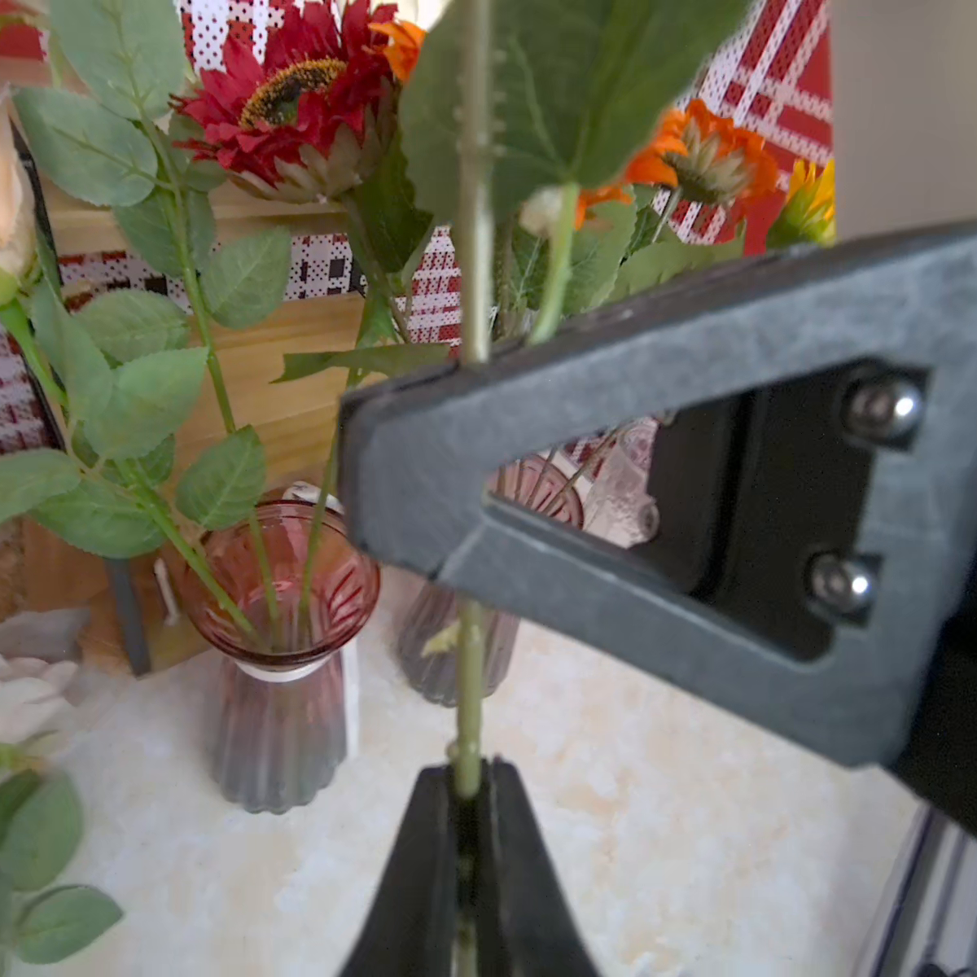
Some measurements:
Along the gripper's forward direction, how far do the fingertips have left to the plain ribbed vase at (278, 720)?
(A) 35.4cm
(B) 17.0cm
B

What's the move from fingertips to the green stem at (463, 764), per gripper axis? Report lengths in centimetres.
0.0cm left, then 1.2cm up, then 0.4cm back

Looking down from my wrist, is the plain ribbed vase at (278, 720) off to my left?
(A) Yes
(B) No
A

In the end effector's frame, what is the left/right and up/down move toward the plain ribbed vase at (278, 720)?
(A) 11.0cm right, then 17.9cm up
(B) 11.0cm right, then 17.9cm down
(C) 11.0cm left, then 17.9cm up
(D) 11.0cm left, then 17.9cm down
D

